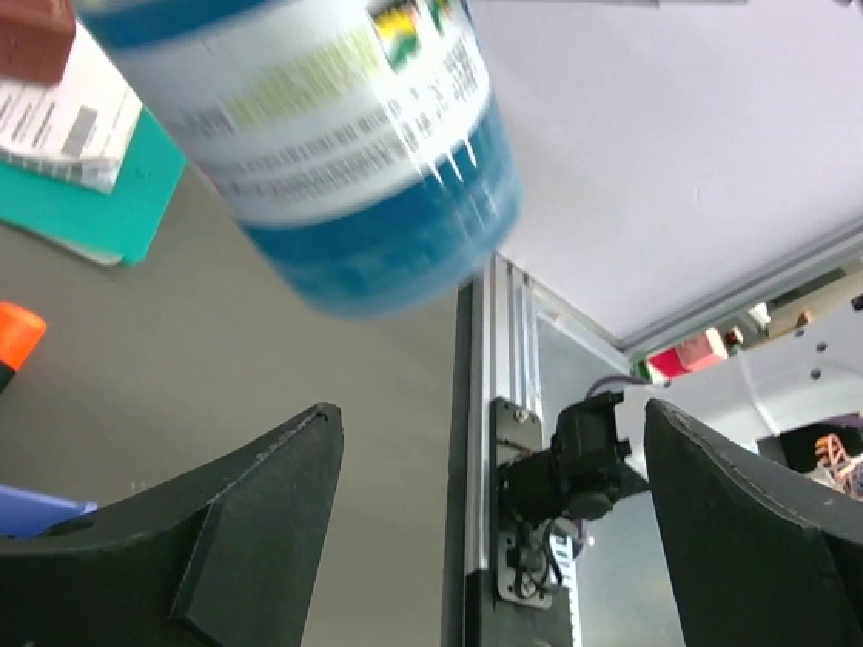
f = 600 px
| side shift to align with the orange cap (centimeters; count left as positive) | 25.8 |
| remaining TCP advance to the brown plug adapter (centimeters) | 28.7 |
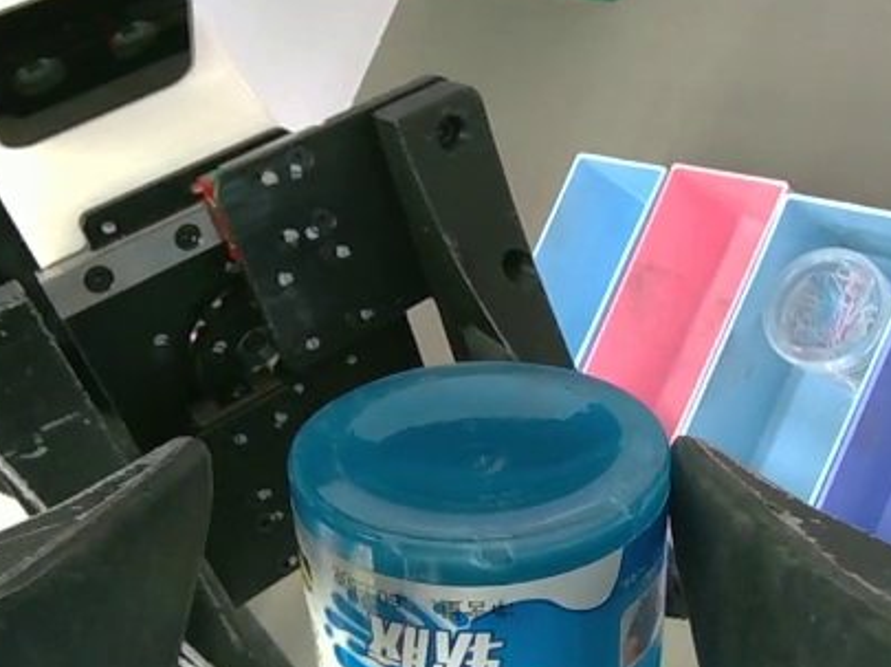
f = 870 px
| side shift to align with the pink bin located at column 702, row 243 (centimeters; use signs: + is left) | -14.6 |
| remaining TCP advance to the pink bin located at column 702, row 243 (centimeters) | 28.2 |
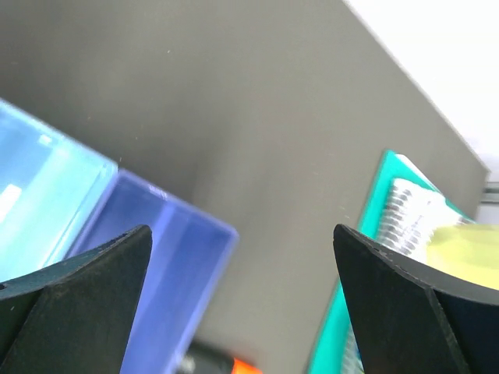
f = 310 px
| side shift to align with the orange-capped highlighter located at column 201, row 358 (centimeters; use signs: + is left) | 3.3 |
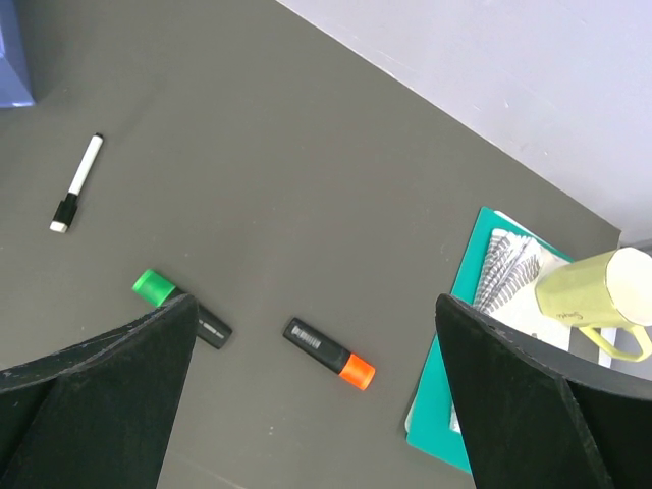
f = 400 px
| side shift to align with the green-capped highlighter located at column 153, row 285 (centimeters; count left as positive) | 16.6 |
